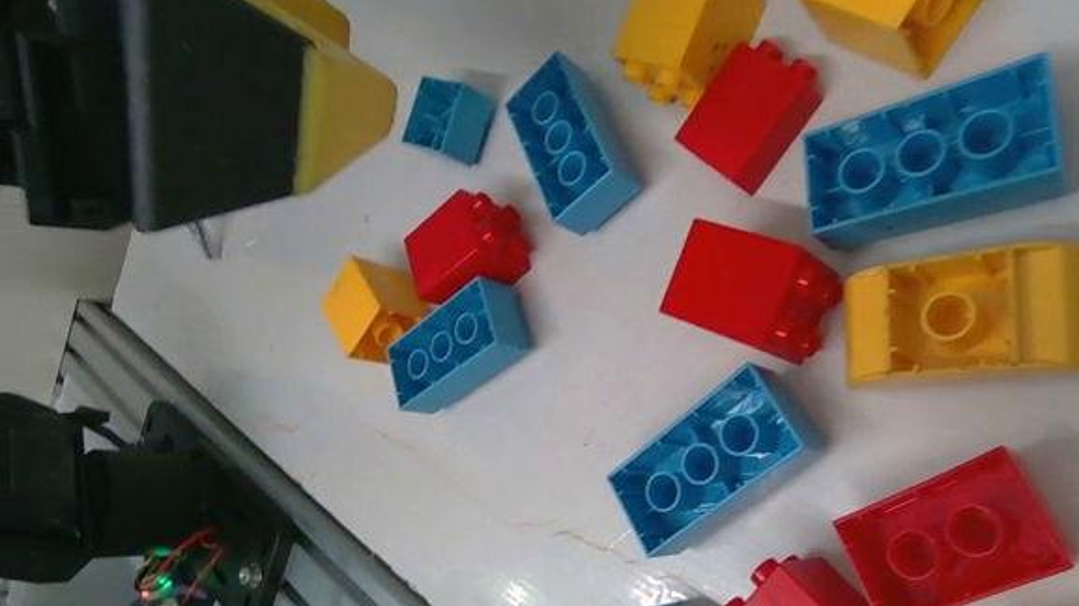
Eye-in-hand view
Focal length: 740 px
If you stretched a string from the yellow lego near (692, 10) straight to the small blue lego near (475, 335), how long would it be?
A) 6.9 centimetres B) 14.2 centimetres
B) 14.2 centimetres
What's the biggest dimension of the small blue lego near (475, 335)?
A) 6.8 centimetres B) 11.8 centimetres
A) 6.8 centimetres
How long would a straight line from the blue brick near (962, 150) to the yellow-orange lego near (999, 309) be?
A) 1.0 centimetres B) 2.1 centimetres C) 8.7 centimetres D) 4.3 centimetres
D) 4.3 centimetres
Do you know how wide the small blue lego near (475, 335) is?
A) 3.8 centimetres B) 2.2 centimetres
A) 3.8 centimetres
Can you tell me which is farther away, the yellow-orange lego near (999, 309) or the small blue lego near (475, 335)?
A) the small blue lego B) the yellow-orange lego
A) the small blue lego
